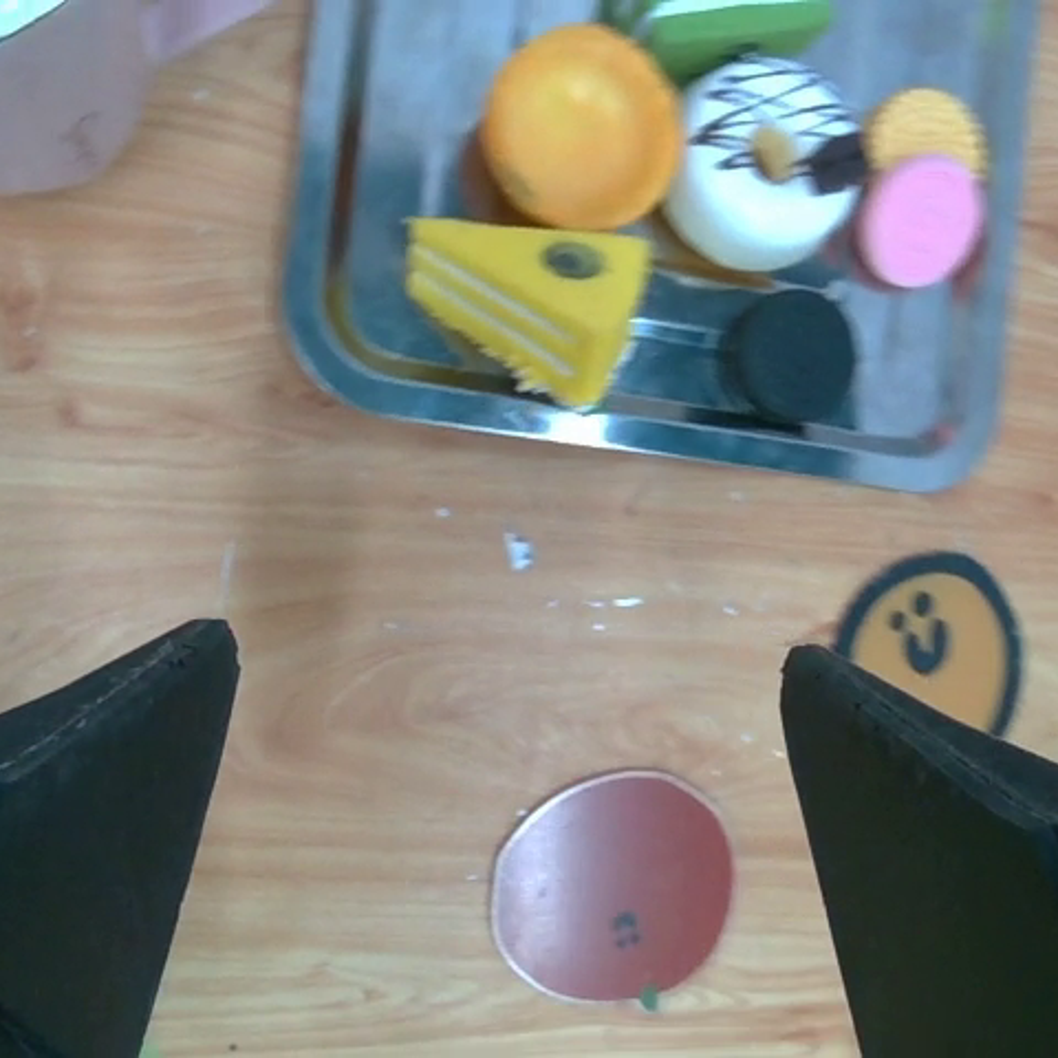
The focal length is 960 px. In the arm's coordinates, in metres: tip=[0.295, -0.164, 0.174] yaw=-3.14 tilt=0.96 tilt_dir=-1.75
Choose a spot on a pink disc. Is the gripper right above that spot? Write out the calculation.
Pink disc: pixel (920, 217)
Spot straight below the gripper: (384, 625)
Gap right in the picture: about 0.181 m
Gap up in the picture: about 0.147 m
Picture right, in the arm's axes = (cos(yaw), sin(yaw)) = (cos(-3.14), sin(-3.14)) = (-1.000, -0.002)
Picture up, in the arm's axes = (-sin(yaw), cos(yaw)) = (0.002, -1.000)
Move = gap right * picture right + gap up * picture up = 0.181 * (-1.000, -0.002) + 0.147 * (0.002, -1.000) = (-0.181, -0.147) m
Target = tip + move = (0.295, -0.164) + (-0.181, -0.147) = (0.114, -0.311) m
Distance to move = sqrt((-0.181)^2 + (-0.147)^2) = 0.233 m
Lined up (within 0.02 m)? 0.233 >= 0.02, so no
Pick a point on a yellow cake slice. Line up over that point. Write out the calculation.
Yellow cake slice: pixel (530, 287)
Spot straight below the gripper: (384, 625)
Gap right in the picture: about 0.033 m
Gap up in the picture: about 0.098 m
Picture right, in the arm's axes = (cos(yaw), sin(yaw)) = (cos(-3.14), sin(-3.14)) = (-1.000, -0.002)
Picture up, in the arm's axes = (-sin(yaw), cos(yaw)) = (0.002, -1.000)
Move = gap right * picture right + gap up * picture up = 0.033 * (-1.000, -0.002) + 0.098 * (0.002, -1.000) = (-0.033, -0.098) m
Target = tip + move = (0.295, -0.164) + (-0.033, -0.098) = (0.262, -0.262) m
Distance to move = sqrt((-0.033)^2 + (-0.098)^2) = 0.103 m
Lined up before the move (within 0.02 m)? 0.103 >= 0.02, so no
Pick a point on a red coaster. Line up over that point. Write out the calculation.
Red coaster: pixel (611, 882)
Spot straight below the gripper: (384, 625)
Gap right in the picture: about 0.080 m
Gap up in the picture: about -0.086 m
Picture right, in the arm's axes = (cos(yaw), sin(yaw)) = (cos(-3.14), sin(-3.14)) = (-1.000, -0.002)
Picture up, in the arm's axes = (-sin(yaw), cos(yaw)) = (0.002, -1.000)
Move = gap right * picture right + gap up * picture up = 0.080 * (-1.000, -0.002) + (-0.086) * (0.002, -1.000) = (-0.080, 0.086) m
Target = tip + move = (0.295, -0.164) + (-0.080, 0.086) = (0.215, -0.078) m
Distance to move = sqrt((-0.080)^2 + 0.086^2) = 0.117 m
Lined up before the move (within 0.02 m)? 0.117 >= 0.02, so no
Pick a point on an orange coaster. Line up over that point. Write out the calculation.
Orange coaster: pixel (931, 635)
Spot straight below the gripper: (384, 625)
Gap right in the picture: about 0.203 m
Gap up in the picture: about -0.001 m
Picture right, in the arm's axes = (cos(yaw), sin(yaw)) = (cos(-3.14), sin(-3.14)) = (-1.000, -0.002)
Picture up, in the arm's axes = (-sin(yaw), cos(yaw)) = (0.002, -1.000)
Move = gap right * picture right + gap up * picture up = 0.203 * (-1.000, -0.002) + (-0.001) * (0.002, -1.000) = (-0.203, 0.001) m
Target = tip + move = (0.295, -0.164) + (-0.203, 0.001) = (0.092, -0.163) m
Distance to move = sqrt((-0.203)^2 + 0.001^2) = 0.203 m
Lined up before the move (within 0.02 m)? 0.203 >= 0.02, so no
